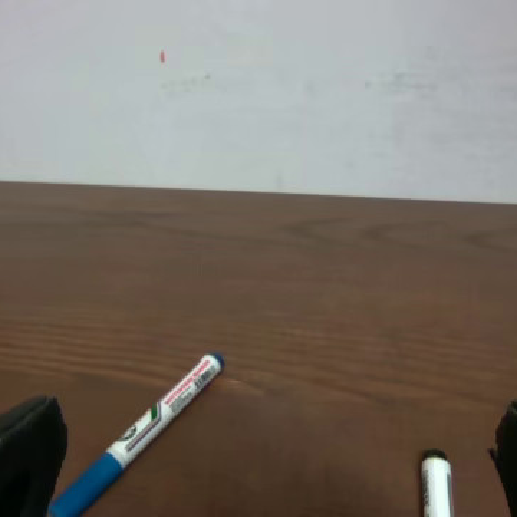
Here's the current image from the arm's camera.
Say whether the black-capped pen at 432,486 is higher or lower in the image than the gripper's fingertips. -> lower
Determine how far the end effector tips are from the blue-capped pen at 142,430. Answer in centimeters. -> 21.4 cm
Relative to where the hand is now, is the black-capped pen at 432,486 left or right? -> right
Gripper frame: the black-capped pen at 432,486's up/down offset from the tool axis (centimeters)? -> down by 14.6 cm
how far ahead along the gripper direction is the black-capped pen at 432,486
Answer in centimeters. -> 9.9 cm
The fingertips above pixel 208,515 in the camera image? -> yes
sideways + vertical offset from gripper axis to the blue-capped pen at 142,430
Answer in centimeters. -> left by 8.1 cm / down by 14.4 cm
